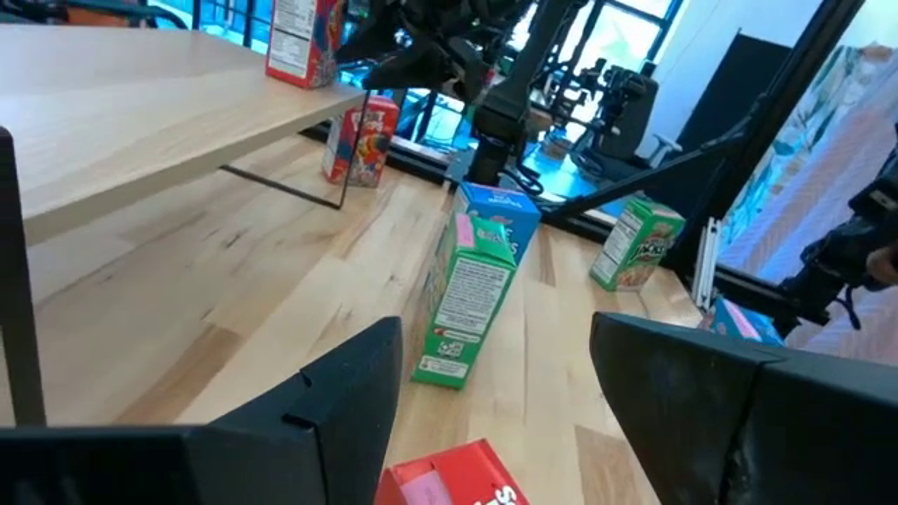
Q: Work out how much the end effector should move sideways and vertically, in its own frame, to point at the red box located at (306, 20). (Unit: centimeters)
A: Left by 14.3 centimeters and up by 11.7 centimeters
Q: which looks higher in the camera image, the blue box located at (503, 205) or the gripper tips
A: The blue box located at (503, 205)
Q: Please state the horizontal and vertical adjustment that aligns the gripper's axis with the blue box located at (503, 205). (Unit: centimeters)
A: Right by 3.3 centimeters and down by 4.1 centimeters
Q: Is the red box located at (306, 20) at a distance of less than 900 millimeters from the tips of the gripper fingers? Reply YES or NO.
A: YES
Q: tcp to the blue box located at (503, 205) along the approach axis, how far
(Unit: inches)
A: 12.1 inches
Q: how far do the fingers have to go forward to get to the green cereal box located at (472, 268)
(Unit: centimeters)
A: 19.0 centimeters
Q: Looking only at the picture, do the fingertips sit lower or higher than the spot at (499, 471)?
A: Higher
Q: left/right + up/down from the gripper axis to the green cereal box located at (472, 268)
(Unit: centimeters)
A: Right by 0.2 centimeters and down by 5.7 centimeters
